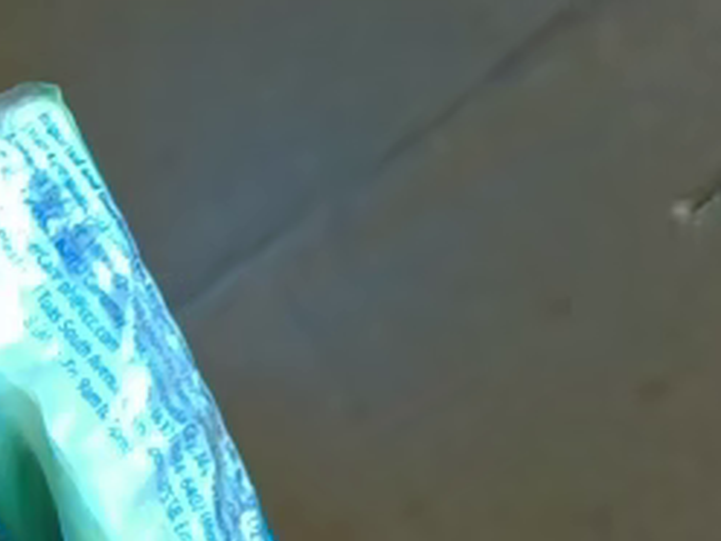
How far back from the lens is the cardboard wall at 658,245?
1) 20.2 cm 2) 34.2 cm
1) 20.2 cm
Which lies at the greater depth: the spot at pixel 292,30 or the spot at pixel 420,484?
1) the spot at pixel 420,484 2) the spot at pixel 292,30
1) the spot at pixel 420,484
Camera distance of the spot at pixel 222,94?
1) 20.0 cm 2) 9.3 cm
1) 20.0 cm
